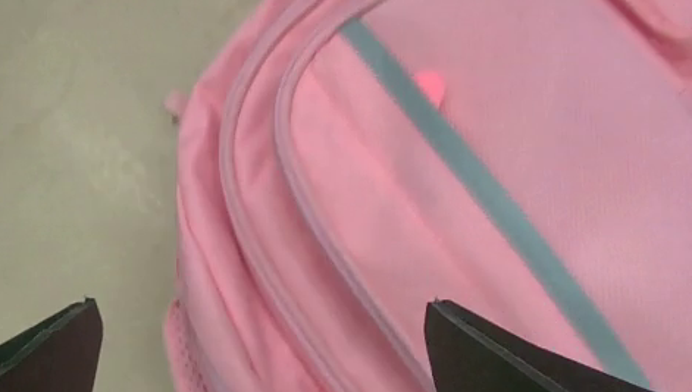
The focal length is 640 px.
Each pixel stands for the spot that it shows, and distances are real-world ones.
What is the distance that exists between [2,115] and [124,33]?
0.266ft

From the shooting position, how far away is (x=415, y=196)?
23.5cm

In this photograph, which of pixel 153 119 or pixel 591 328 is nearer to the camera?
pixel 591 328

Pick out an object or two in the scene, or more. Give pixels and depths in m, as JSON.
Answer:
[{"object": "student bag", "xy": [579, 235], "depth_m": 0.235}]

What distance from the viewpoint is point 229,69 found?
0.920 ft

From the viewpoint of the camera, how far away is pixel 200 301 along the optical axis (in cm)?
24.6

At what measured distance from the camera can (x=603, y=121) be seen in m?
0.254

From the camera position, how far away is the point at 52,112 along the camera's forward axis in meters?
0.332

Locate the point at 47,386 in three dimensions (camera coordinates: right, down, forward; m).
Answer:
(-0.051, 0.033, 0.105)

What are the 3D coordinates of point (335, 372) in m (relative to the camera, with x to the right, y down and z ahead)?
(-0.005, 0.067, 0.251)

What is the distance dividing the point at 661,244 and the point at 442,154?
0.084 metres

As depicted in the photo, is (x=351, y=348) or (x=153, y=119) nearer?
(x=351, y=348)

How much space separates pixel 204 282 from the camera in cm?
24.9

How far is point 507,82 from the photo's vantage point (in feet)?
0.825

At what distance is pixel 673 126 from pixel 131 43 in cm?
26.7

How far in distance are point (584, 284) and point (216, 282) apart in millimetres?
134

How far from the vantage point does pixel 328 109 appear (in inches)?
9.62

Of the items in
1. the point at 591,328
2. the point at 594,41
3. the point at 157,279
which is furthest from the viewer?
the point at 157,279
